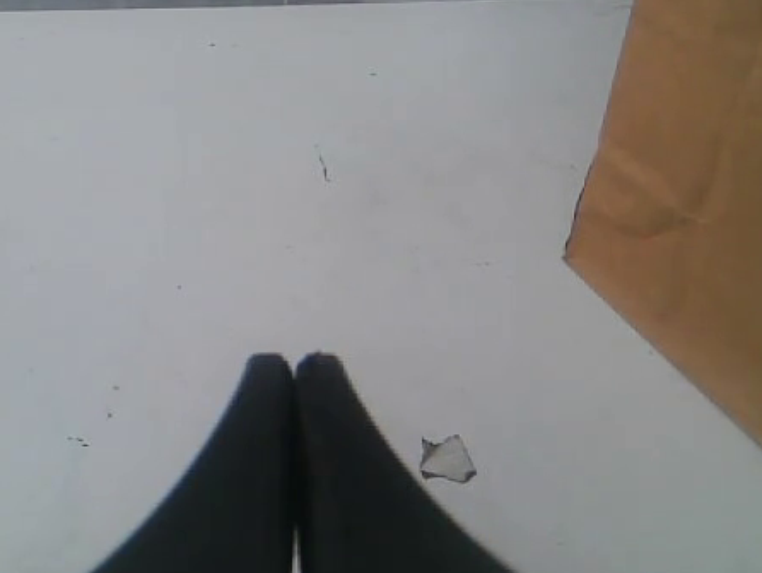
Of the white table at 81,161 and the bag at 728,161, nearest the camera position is the bag.
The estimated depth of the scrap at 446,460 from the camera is thirty-two centimetres.
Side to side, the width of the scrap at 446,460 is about two centimetres.
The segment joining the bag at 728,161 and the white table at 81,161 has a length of thirty-four centimetres.
